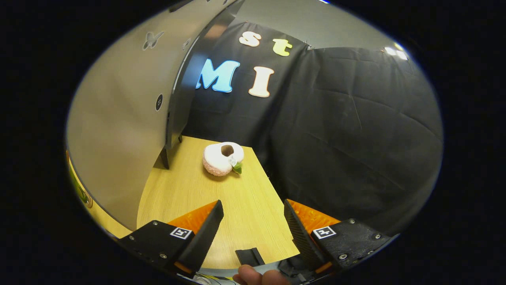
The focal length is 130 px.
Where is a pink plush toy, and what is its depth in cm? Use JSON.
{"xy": [221, 158], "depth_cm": 45.9}
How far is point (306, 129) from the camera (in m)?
0.803
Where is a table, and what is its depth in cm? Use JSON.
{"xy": [237, 213], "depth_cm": 34.9}
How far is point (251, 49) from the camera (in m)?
0.759
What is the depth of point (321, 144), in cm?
70.8
